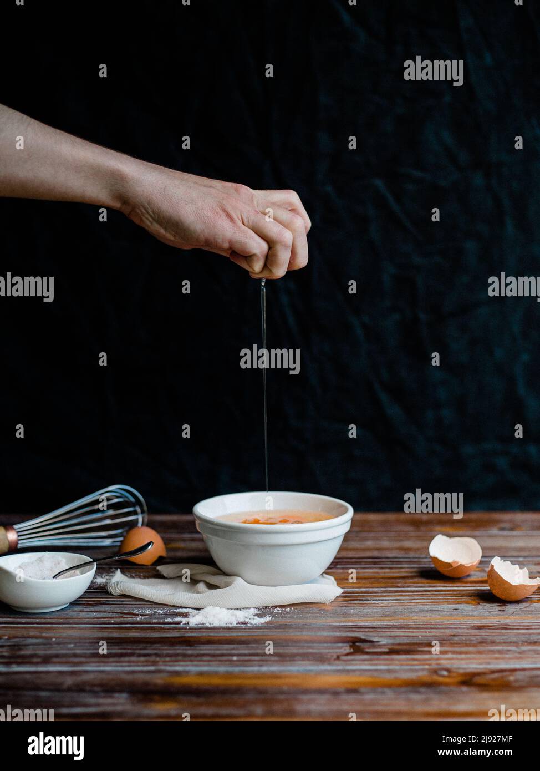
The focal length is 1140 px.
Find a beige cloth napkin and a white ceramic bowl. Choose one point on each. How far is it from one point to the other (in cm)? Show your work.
Beige cloth napkin: at (219, 589), depth ~ 100.7 cm
White ceramic bowl: at (272, 541), depth ~ 99.7 cm
Gap across the image ~ 6.5 cm
Depth gap = 100.7 - 99.7 = 1.0 cm
Total distance = sqrt(gap across the image**2 + depth gap**2) = sqrt(6.5**2 + 1.0**2) = 6.6 cm
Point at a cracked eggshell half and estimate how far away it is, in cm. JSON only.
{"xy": [454, 555], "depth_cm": 110.6}
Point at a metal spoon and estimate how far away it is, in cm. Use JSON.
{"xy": [111, 558], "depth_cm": 108.4}
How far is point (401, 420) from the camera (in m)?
1.388
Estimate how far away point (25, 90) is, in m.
1.333
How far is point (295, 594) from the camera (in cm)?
100.3
